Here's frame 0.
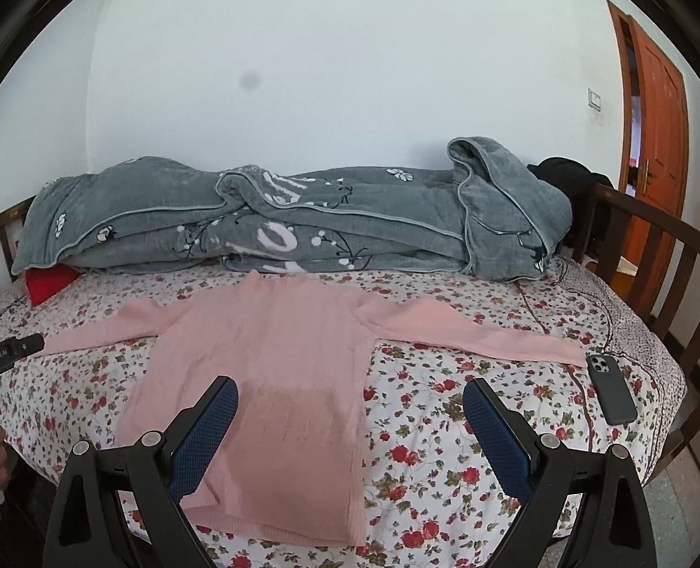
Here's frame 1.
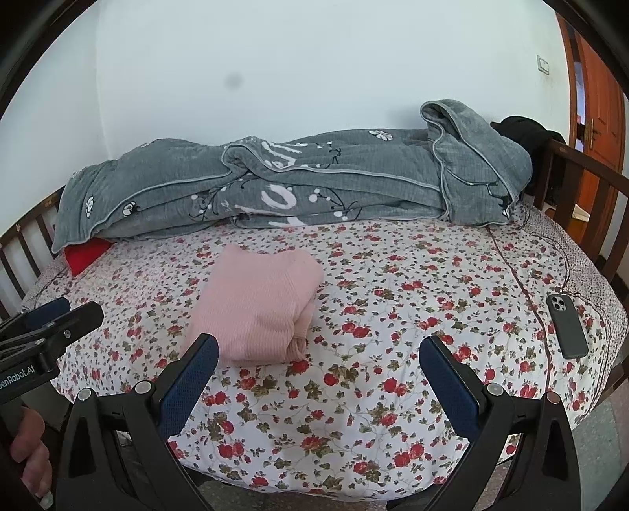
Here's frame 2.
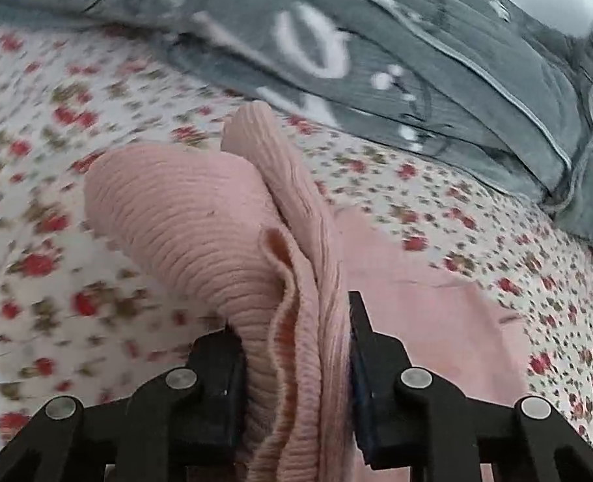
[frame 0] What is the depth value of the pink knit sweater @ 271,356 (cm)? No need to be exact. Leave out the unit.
39
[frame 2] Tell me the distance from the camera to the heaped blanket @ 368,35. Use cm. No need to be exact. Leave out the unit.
40
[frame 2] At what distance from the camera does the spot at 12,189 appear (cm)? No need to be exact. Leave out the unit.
24
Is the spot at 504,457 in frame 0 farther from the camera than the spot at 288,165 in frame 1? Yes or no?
no
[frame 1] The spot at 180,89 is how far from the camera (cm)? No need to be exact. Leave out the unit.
70
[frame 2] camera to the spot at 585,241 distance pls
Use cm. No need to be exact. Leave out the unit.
58
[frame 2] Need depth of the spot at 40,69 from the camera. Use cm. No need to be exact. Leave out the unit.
33
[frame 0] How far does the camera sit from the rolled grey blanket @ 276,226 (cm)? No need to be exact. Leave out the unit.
65
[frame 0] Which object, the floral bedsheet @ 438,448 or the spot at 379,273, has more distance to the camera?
spot at 379,273
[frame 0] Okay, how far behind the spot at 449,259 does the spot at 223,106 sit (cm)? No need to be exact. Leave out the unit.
12
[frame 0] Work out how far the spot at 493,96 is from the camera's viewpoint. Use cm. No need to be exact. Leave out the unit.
78
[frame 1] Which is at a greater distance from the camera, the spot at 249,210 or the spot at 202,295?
spot at 249,210
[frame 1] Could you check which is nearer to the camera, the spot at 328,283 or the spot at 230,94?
spot at 328,283
